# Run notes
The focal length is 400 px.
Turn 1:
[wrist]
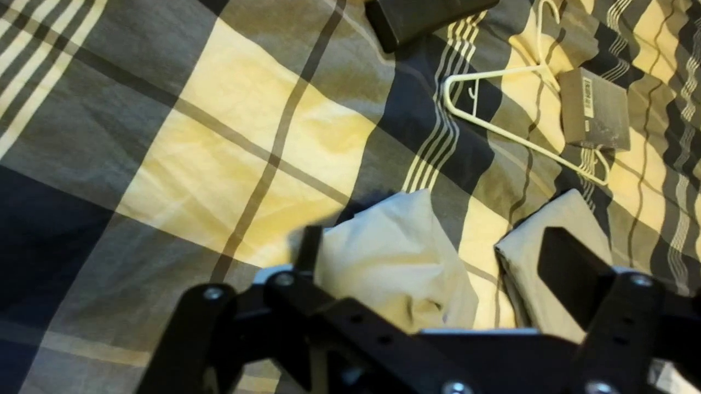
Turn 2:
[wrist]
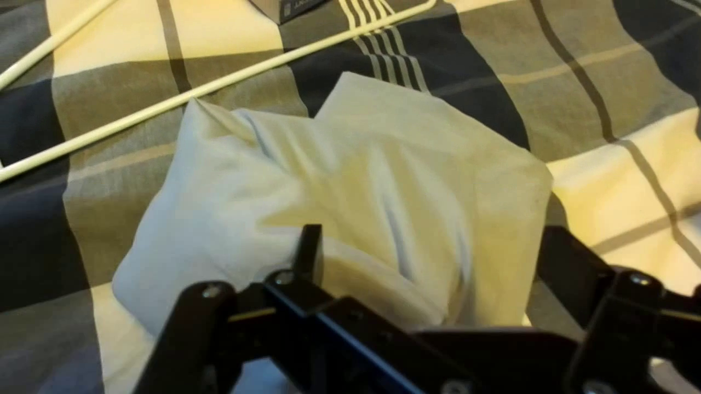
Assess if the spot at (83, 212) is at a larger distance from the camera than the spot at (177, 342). yes
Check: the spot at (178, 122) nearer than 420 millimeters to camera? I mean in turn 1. yes
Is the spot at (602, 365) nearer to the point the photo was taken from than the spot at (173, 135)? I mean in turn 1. yes
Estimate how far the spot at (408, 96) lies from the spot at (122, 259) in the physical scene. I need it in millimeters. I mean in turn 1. 280 millimeters
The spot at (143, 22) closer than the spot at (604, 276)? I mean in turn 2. no
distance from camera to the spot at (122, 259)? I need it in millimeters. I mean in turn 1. 243 millimeters
